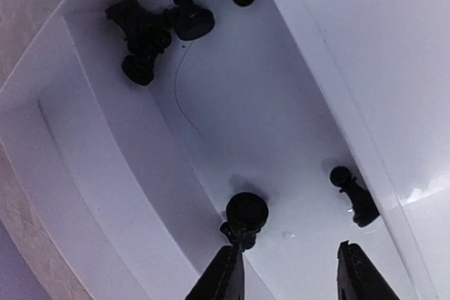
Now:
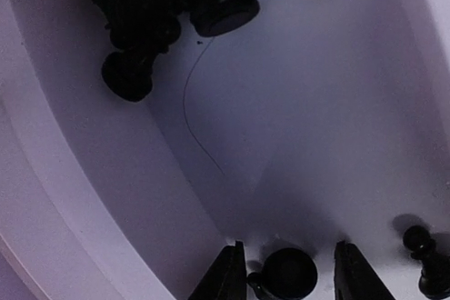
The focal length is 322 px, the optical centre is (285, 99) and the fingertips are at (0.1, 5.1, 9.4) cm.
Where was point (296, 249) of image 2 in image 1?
[252, 193]
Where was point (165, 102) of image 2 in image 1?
[163, 87]
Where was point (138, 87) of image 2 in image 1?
[146, 76]
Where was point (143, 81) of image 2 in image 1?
[148, 72]
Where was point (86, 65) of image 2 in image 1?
[112, 63]
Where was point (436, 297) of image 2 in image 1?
[364, 224]
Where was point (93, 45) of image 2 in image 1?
[116, 51]
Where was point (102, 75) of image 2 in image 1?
[122, 69]
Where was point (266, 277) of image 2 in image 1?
[231, 215]
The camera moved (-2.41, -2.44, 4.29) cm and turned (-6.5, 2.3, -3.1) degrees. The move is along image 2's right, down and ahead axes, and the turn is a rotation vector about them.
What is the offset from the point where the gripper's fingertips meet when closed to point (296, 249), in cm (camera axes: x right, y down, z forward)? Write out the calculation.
Same point in image 1: (252, 193)
Lens distortion: too large to triangulate
Depth: about 9.8 cm
Right of the camera: about 0.4 cm
Down from the camera: about 4.9 cm
From the fingertips = (right, down, depth) - fingertips = (0.4, 4.9, 9.8) - (0.1, 5.1, 9.4) = (0.3, -0.2, 0.4) cm
Is that point where the fingertips would close? yes
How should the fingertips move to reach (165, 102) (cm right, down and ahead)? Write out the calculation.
Same point in image 1: (163, 87)
Lens distortion: small
Corrected for the turn = (163, 87) rotated by (6.5, -2.3, 3.1) degrees = (148, 42)
Parallax in y = 42 - 102 = -60 px
Pixels from centre = 42 - 99 = -57 px
Depth = (focal length * move down - pixels from centre * move ahead) / parallax = (322 * (-2.44) - (-57) * 4.29) / (-60) = (-785.68 - (-244.53)) / (-60) = -541.15 / (-60) = 9.0 cm
Right of the camera = (x - centre x) * depth / focal length = (165 - 285) * 9.0 / 322 = -3.4 cm
Down from the camera = (y - centre y) * depth / focal length = (102 - 99) * 9.0 / 322 = 0.1 cm
From the fingertips = (right, down, depth) - fingertips = (-3.4, 0.1, 9.0) - (0.1, 5.1, 9.4) = (-3.5, -5.0, -0.4) cm
Is that point where the fingertips would close? no
